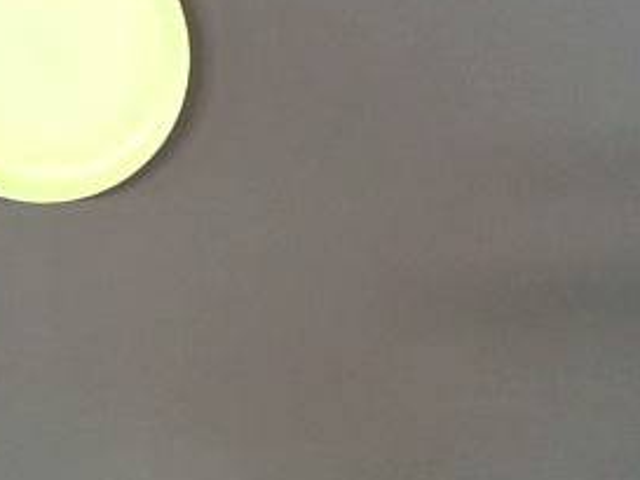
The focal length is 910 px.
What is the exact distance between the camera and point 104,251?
0.59 m

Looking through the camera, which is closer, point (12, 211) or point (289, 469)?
point (12, 211)

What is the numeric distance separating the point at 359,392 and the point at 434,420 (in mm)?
57

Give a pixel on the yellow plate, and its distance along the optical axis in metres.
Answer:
(36, 50), 0.546 metres

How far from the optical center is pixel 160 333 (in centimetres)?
61.1

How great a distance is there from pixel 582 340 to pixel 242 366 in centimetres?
23.3

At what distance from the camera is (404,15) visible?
55.8 centimetres

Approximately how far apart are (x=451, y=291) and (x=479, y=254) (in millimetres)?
32

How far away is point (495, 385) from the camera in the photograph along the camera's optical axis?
63.9 centimetres

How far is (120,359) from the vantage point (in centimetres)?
61.5

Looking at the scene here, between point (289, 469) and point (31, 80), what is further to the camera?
point (289, 469)

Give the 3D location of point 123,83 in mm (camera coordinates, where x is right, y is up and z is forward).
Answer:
(-123, 98, 555)

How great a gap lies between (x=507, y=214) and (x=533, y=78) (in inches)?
3.53

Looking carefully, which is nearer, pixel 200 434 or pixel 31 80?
pixel 31 80

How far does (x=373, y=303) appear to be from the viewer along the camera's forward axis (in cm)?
61.5

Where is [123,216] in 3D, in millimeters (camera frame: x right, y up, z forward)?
(-128, 15, 585)

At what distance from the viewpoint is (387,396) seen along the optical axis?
2.089 ft

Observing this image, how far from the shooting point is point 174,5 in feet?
1.76
